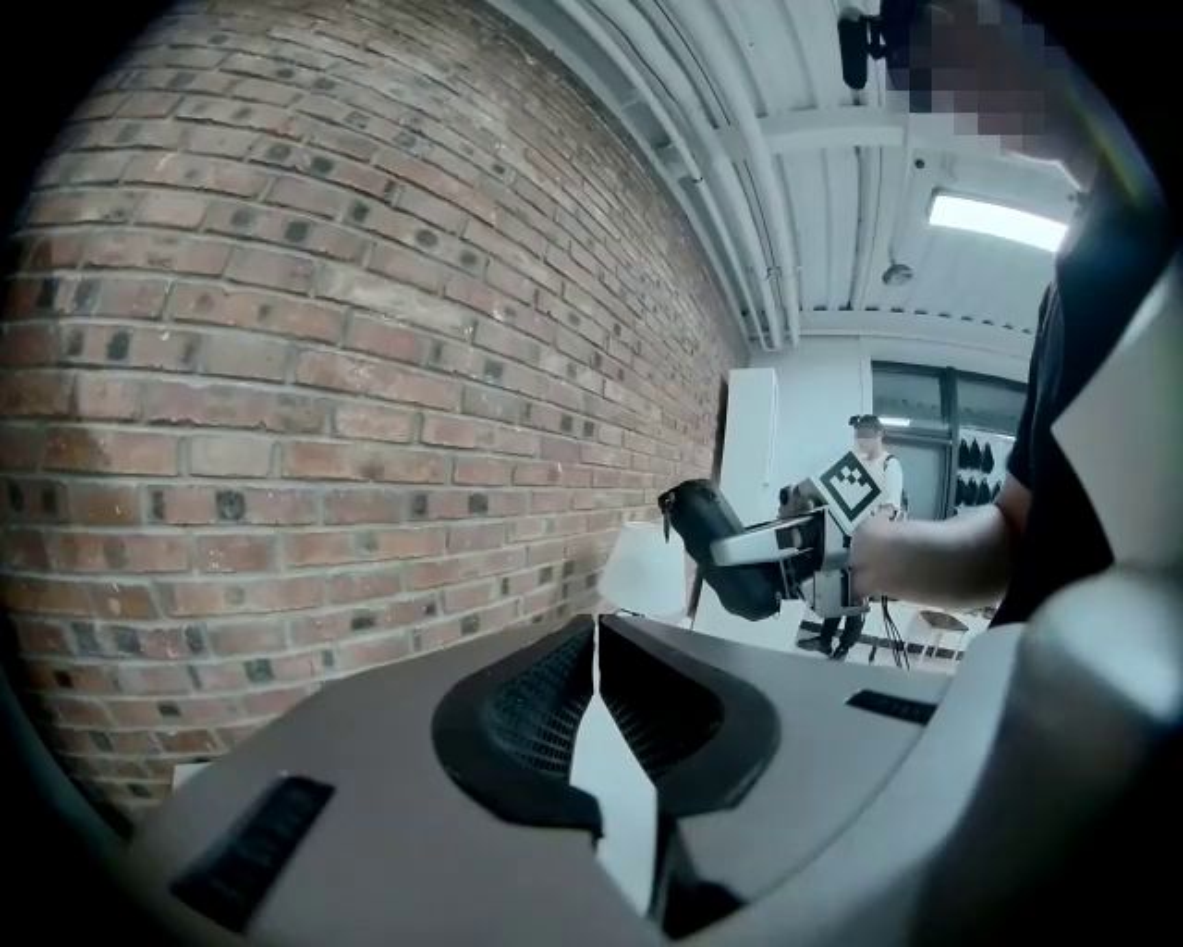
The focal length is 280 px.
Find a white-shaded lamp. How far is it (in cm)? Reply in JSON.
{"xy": [642, 579], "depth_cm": 58.3}
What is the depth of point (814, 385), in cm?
210.7
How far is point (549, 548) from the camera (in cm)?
62.8
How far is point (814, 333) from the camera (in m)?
2.084
